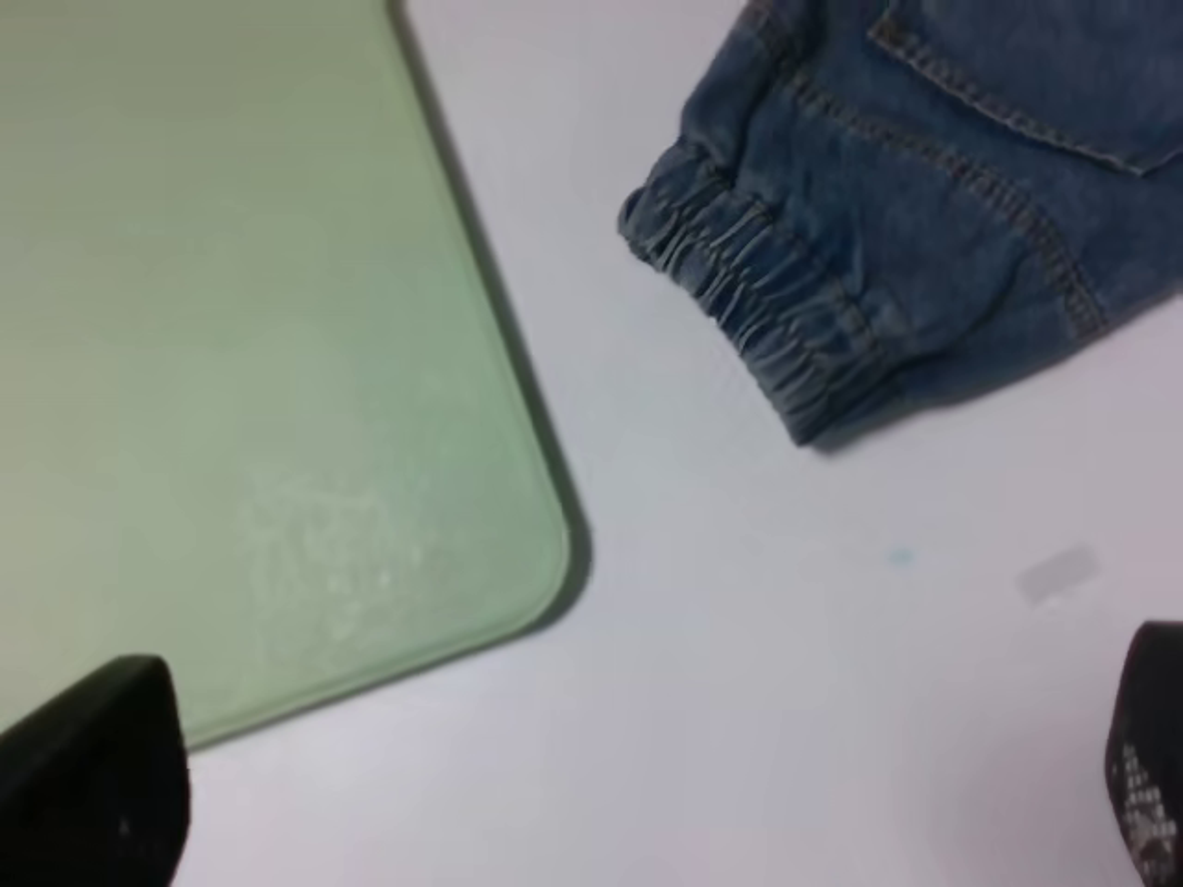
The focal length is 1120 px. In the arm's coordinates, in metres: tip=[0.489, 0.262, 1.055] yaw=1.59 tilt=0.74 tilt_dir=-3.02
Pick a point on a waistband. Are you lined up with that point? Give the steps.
Waistband: at (777, 298)
Where the gripper would land if it went straight down: (691, 801)
Gap right in the picture ≈ 0.038 m
Gap up in the picture ≈ 0.159 m
Picture right, in the arm's axes = (cos(yaw), sin(yaw)) = (cos(1.59), sin(1.59)) = (-0.019, 1.000)
Picture up, in the arm's axes = (-sin(yaw), cos(yaw)) = (-1.000, -0.019)
Move = gap right × picture right + gap up × picture up = 0.038 × (-0.019, 1.000) + 0.159 × (-1.000, -0.019) = (-0.160, 0.035) m
New position = tip + move = (0.489, 0.262) + (-0.160, 0.035) = (0.329, 0.297) m
Length of the move = √((-0.160)² + 0.035²) = 0.164 m
Lined up (within 0.02 m)? 0.164 ≥ 0.02, so no
